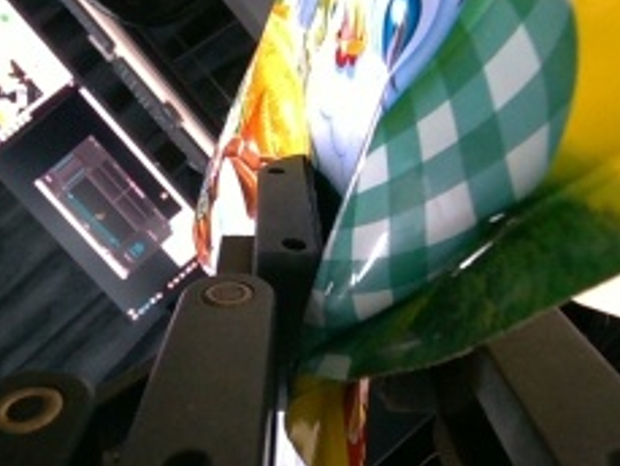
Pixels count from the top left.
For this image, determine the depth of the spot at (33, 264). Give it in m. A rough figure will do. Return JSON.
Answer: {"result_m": 2.2}
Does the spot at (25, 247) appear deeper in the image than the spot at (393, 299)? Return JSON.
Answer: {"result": true}
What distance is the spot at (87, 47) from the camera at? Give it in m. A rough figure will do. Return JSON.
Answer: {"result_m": 1.8}
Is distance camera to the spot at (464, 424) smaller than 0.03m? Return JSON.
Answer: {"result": false}
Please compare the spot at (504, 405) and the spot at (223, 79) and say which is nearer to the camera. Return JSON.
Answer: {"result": "spot at (504, 405)"}
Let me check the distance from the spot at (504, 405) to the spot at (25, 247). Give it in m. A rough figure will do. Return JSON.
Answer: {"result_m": 2.3}
